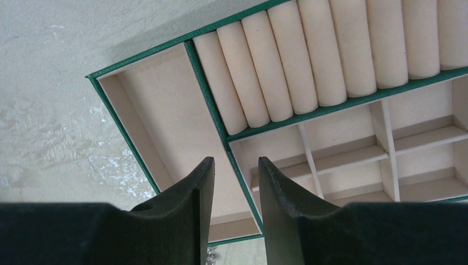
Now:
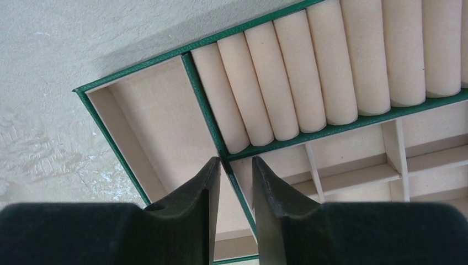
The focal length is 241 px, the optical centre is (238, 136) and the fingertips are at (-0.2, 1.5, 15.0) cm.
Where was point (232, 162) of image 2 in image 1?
[231, 143]
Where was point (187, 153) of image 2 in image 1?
[190, 137]
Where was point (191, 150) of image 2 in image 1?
[194, 135]
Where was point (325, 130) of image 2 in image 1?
[317, 111]
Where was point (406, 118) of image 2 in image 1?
[392, 100]
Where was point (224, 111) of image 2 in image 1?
[224, 94]
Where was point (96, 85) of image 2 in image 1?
[106, 72]
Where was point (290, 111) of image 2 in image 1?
[284, 93]
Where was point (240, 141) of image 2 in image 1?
[238, 122]
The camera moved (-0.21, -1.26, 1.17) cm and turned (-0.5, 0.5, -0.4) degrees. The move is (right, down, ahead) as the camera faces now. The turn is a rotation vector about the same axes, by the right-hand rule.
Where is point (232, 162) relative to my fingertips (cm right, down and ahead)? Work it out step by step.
Same point in image 1: (231, 143)
Lens distortion: small
Corrected for the turn = (231, 143) rotated by (0.5, -0.5, 0.4) degrees = (229, 141)
Parallax in y = 141 - 162 = -21 px
Pixels from centre = 141 - 136 = 5 px
Depth = (focal length * move down - pixels from centre * move ahead) / parallax = (241 * (-1.26) - 5 * 1.17) / (-21) = (-303.66 - 5.85) / (-21) = -309.51 / (-21) = 14.7 cm
Right of the camera = (x - centre x) * depth / focal length = (232 - 238) * 14.7 / 241 = -0.4 cm
Down from the camera = (y - centre y) * depth / focal length = (162 - 136) * 14.7 / 241 = 1.6 cm
Offset = (right, down, depth) - fingertips = (-0.4, 1.6, 14.7) - (-0.2, 1.5, 15.0) = (-0.2, 0.1, -0.3) cm
If I closed now, would that point be between the fingertips? yes
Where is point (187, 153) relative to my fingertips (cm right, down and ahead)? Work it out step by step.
Same point in image 1: (190, 137)
Lens distortion: small
Corrected for the turn = (190, 137) rotated by (0.5, -0.5, 0.4) degrees = (188, 135)
Parallax in y = 135 - 153 = -18 px
Pixels from centre = 135 - 136 = -1 px
Depth = (focal length * move down - pixels from centre * move ahead) / parallax = (241 * (-1.26) - (-1) * 1.17) / (-18) = (-303.66 - (-1.17)) / (-18) = -302.49 / (-18) = 16.8 cm
Right of the camera = (x - centre x) * depth / focal length = (187 - 238) * 16.8 / 241 = -3.6 cm
Down from the camera = (y - centre y) * depth / focal length = (153 - 136) * 16.8 / 241 = 1.2 cm
Offset = (right, down, depth) - fingertips = (-3.6, 1.2, 16.8) - (-0.2, 1.5, 15.0) = (-3.4, -0.3, 1.8) cm
If I closed now, would that point be between the fingertips? maybe
